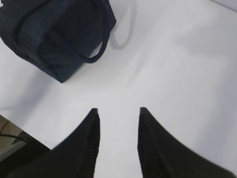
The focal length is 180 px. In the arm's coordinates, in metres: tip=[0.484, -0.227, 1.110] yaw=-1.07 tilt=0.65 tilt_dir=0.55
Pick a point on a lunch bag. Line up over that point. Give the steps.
Lunch bag: at (56, 33)
Spot straight below the gripper: (119, 122)
Error right in the picture: about -0.113 m
Error up in the picture: about 0.159 m
Picture right, in the arm's axes = (cos(yaw), sin(yaw)) = (cos(-1.07), sin(-1.07)) = (0.480, -0.877)
Picture up, in the arm's axes = (-sin(yaw), cos(yaw)) = (0.877, 0.480)
Move = error right * picture right + error up * picture up = -0.113 * (0.480, -0.877) + 0.159 * (0.877, 0.480) = (0.085, 0.175) m
New position = tip + move = (0.484, -0.227) + (0.085, 0.175) = (0.569, -0.052) m
Distance to move = sqrt(0.085^2 + 0.175^2) = 0.195 m
Lined up to begin with (within 0.02 m)? 0.195 >= 0.02, so no
